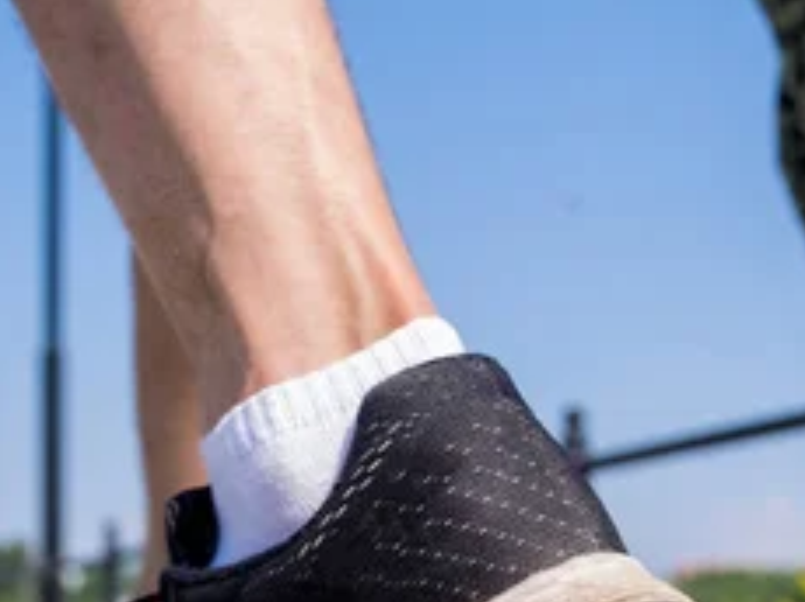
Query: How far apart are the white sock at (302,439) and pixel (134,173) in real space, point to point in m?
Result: 0.129
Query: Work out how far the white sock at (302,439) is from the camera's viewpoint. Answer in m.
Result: 1.071
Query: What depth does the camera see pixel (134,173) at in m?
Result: 1.120
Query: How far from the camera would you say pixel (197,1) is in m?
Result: 1.111
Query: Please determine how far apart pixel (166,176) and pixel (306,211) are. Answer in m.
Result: 0.057
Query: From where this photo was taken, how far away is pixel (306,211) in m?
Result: 1.096
